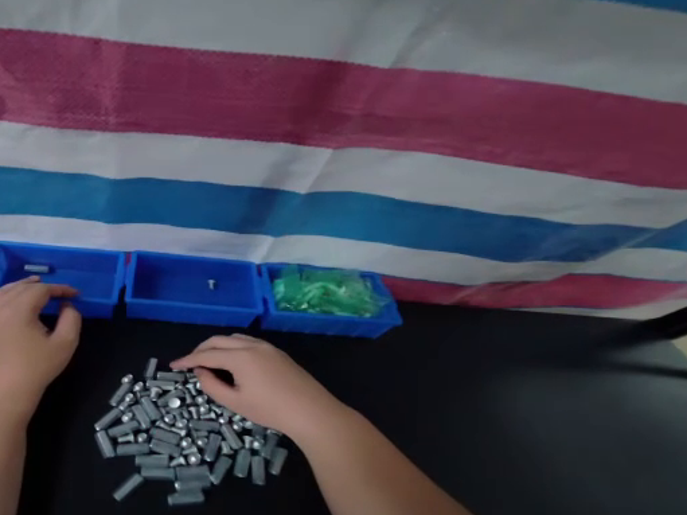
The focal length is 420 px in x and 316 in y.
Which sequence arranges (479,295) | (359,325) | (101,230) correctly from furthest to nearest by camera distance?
(479,295), (359,325), (101,230)

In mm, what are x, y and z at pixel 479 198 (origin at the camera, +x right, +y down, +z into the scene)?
(110, -67, 471)

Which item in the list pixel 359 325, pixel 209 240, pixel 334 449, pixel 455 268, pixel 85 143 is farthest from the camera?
pixel 455 268

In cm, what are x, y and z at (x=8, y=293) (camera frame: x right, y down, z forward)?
(-27.3, 3.6, 28.6)

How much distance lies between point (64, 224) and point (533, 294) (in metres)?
0.626

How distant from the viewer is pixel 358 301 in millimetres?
501

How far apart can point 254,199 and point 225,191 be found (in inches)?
1.18

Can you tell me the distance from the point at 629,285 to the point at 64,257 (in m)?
0.755

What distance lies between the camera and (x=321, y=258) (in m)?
0.516

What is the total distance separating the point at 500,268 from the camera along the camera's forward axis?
1.982 ft

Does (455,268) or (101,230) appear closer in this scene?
(101,230)

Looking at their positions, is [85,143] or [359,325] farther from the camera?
[359,325]

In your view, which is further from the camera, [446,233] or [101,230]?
[446,233]

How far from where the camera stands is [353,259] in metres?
0.533

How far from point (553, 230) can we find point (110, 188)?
44.0 centimetres

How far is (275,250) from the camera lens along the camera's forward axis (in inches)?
19.12

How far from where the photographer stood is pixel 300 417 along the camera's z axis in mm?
335

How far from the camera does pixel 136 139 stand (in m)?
0.304

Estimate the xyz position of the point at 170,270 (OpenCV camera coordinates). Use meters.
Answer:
(-0.189, 0.015, 0.464)

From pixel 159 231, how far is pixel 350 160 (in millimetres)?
193

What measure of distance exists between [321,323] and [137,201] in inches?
10.19

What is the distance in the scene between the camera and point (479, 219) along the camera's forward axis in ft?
1.664

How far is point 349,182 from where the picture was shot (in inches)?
16.30
